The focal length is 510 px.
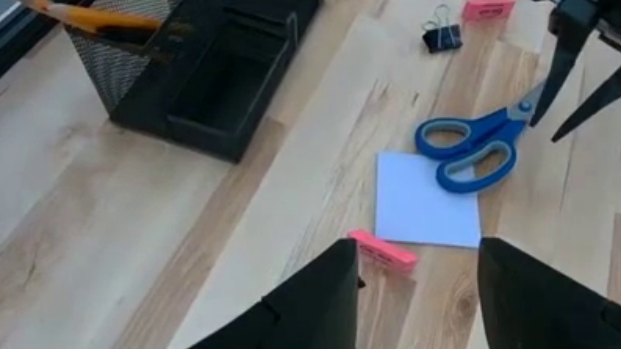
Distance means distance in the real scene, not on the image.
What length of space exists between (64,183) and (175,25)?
0.445ft

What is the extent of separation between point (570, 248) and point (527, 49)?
0.21 metres

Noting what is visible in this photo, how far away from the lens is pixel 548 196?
379 mm

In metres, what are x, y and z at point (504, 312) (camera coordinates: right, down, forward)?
(0.034, 0.024, 0.084)

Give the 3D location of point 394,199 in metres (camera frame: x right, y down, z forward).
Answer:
(0.064, 0.019, 0.372)

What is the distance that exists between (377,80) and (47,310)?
294 millimetres

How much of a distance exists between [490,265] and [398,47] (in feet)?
1.29

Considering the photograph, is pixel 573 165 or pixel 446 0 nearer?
pixel 573 165

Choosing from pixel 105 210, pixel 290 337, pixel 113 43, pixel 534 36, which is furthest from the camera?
pixel 534 36

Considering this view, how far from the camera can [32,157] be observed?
1.274 feet

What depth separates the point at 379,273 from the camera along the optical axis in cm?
34.5

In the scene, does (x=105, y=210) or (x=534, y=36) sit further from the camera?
(x=534, y=36)

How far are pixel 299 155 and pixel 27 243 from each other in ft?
0.62

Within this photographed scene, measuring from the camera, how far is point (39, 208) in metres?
0.37

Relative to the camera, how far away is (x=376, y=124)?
412mm

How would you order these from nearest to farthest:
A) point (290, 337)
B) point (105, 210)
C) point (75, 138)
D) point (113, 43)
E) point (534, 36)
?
1. point (290, 337)
2. point (113, 43)
3. point (105, 210)
4. point (75, 138)
5. point (534, 36)

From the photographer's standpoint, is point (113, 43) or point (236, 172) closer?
point (113, 43)

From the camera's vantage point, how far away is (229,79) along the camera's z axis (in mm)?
426

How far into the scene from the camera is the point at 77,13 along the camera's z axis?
0.32 metres

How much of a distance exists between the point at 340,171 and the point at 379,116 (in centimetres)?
6.4

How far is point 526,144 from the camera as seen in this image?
0.41 meters

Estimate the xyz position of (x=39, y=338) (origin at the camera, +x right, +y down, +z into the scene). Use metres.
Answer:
(-0.159, 0.098, 0.322)

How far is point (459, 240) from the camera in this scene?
35.7 cm
